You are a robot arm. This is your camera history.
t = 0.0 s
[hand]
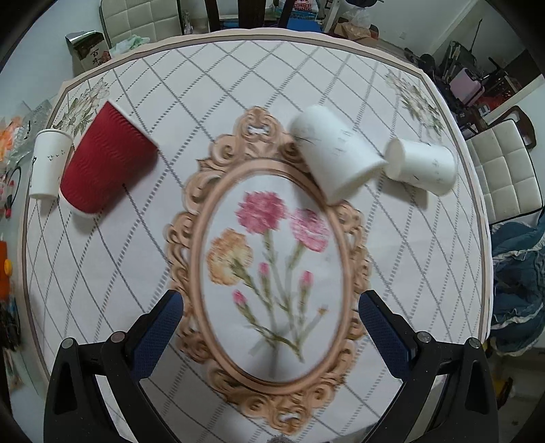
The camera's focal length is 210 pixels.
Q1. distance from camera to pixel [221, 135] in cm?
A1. 22.1

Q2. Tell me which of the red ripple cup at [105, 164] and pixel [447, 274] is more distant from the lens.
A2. pixel [447, 274]

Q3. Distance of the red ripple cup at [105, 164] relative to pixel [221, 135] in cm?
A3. 13.2

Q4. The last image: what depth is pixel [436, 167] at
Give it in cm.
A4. 18.5

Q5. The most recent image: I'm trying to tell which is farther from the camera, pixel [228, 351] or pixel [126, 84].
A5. pixel [126, 84]

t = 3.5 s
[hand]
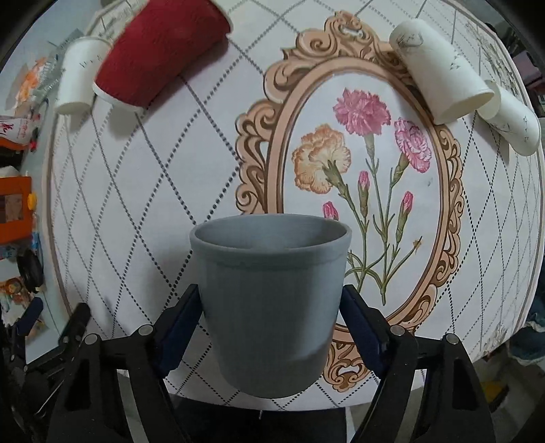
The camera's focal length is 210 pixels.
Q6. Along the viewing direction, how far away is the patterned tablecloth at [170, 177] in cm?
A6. 15.9

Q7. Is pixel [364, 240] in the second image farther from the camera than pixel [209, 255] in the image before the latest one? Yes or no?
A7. No

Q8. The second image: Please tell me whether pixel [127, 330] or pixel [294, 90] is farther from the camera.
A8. pixel [127, 330]

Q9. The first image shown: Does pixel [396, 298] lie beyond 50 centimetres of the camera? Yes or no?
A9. No

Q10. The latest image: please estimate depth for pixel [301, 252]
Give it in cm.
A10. 7.3

